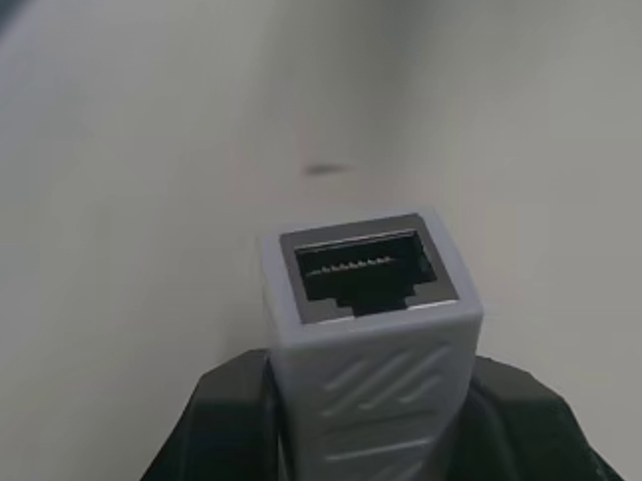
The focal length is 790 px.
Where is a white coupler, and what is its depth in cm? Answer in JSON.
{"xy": [374, 350], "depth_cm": 7.9}
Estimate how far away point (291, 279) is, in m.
0.083
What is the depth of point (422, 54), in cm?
15.1
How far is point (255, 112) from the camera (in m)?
0.144
